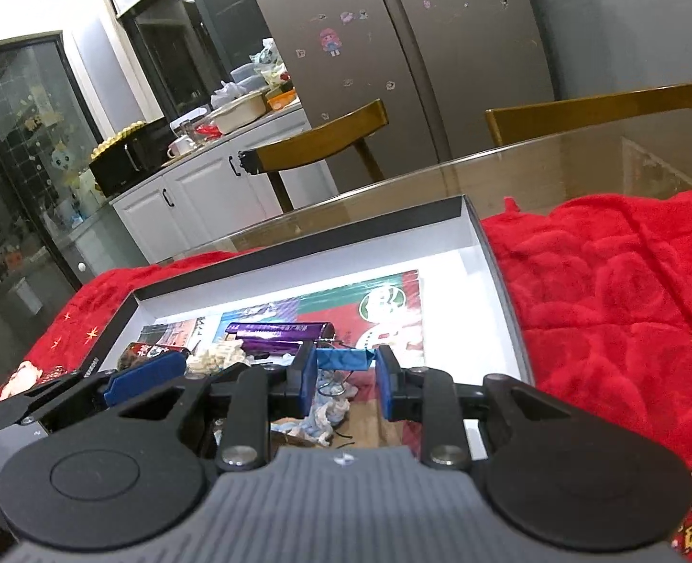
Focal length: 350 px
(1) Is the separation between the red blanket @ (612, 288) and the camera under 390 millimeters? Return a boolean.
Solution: True
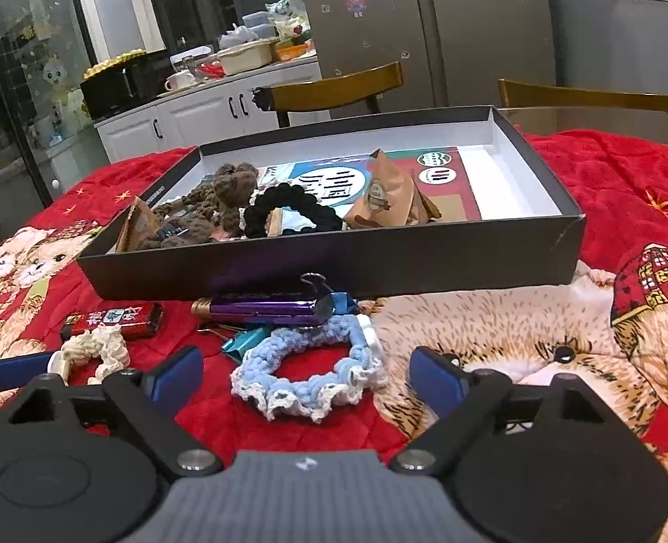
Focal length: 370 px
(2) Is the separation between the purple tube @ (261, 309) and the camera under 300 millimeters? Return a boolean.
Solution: True
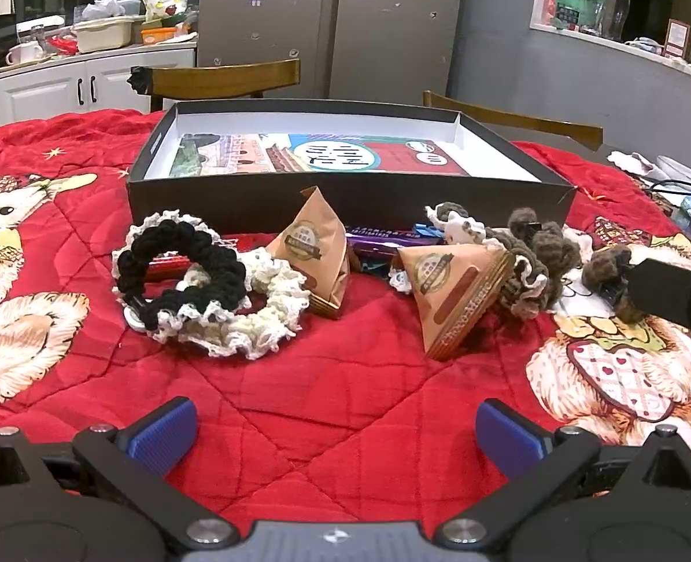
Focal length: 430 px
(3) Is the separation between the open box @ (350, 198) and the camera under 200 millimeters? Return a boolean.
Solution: False
